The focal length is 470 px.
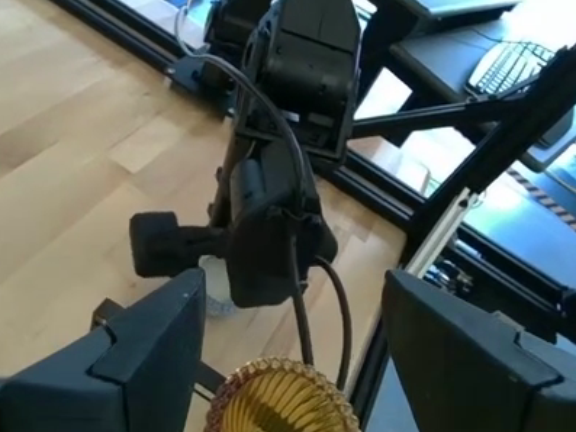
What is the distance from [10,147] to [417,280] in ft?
1.75

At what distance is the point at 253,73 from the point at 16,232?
0.30 metres

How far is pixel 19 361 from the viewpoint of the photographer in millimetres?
375

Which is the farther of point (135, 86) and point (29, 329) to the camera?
point (135, 86)

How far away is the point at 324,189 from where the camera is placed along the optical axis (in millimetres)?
672

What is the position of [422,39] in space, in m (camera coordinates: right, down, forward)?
(0.272, -0.359, 0.970)

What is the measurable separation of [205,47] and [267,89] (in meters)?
0.47

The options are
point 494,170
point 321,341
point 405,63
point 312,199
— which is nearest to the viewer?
point 312,199

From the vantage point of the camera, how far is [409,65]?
909 mm

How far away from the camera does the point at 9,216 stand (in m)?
0.45

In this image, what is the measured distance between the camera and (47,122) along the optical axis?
54.3 cm

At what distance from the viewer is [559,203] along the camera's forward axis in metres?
2.90

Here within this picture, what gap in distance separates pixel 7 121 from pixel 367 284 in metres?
0.47

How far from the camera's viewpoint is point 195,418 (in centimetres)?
40.6

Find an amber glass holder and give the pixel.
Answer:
(277, 403)

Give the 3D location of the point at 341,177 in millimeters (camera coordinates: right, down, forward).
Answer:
(75, -55, 679)

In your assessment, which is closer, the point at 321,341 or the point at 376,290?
the point at 321,341

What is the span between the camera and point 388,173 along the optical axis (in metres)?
0.72
